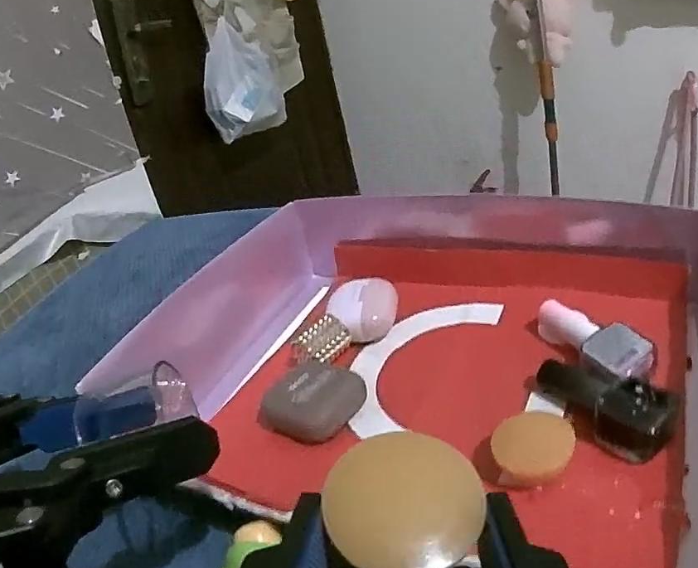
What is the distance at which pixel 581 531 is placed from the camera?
17.3cm

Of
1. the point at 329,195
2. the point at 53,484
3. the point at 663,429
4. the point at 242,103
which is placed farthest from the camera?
the point at 329,195

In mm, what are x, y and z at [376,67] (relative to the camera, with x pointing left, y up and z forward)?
(-72, 689, 1508)

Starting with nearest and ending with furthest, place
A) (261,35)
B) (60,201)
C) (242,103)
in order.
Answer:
(60,201)
(242,103)
(261,35)

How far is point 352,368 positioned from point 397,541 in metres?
0.209

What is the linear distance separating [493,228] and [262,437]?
7.78 inches

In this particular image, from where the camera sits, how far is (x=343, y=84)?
159.3 cm

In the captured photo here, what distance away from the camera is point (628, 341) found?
0.770 feet

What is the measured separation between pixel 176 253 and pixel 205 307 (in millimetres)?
277

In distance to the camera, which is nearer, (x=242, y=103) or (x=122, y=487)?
(x=122, y=487)

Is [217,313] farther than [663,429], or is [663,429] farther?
[217,313]

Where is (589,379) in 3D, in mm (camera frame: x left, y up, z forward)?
(-118, -44, 227)

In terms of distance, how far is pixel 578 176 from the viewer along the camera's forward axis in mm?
1368

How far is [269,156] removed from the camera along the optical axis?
1.350 meters

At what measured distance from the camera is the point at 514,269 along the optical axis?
0.329 m

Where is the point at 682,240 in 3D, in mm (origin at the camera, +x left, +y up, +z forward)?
(-202, 35, 265)

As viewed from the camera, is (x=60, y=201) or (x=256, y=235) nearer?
(x=256, y=235)

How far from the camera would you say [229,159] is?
4.007 ft

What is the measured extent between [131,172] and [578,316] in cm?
88.9

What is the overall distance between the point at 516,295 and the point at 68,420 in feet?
0.902

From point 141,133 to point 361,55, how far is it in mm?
807

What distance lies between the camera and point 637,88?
1144 millimetres

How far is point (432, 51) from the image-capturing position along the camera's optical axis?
1393 millimetres
